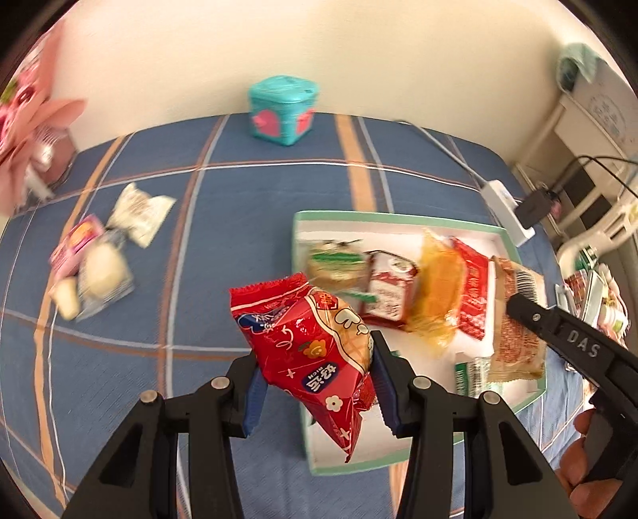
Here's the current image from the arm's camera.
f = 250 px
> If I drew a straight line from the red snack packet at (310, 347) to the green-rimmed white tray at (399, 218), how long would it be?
20.6 centimetres
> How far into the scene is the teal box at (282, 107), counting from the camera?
25.8 centimetres
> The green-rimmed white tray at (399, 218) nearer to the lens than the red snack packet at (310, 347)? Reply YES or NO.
NO
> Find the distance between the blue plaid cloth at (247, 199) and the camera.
26.5 centimetres
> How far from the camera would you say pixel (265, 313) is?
9.1 centimetres
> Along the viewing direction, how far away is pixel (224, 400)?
6.8 centimetres
